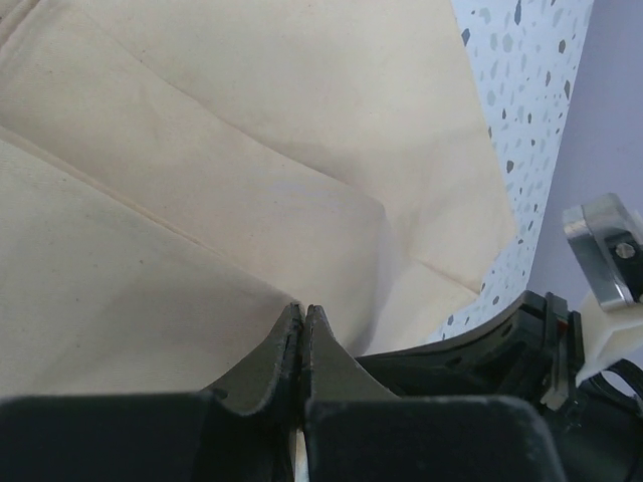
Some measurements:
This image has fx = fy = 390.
depth reading for point column 199, row 20 (centimetres):
18.1
camera-to-point column 528, row 368 distance (centimetres):
17.0
measured distance point column 207, row 337 to point column 439, row 271 (centimetres):
26.9
real distance point column 528, row 368 to point column 239, row 325 (centimetres):
15.7
greater camera distance (point column 439, row 271, point column 207, row 337):
point column 439, row 271
point column 79, row 360–point column 199, row 20 distance (centimetres):
17.4
